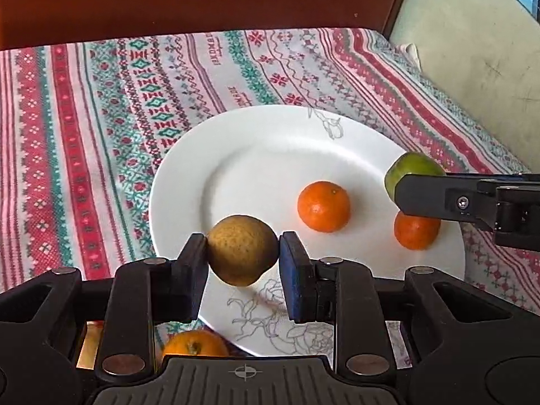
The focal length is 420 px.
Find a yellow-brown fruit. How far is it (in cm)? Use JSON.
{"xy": [242, 249], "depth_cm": 14.6}
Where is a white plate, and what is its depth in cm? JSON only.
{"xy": [274, 148], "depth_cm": 29.9}
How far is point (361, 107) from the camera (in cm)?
36.8
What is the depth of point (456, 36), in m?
0.408
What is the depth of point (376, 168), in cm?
29.9
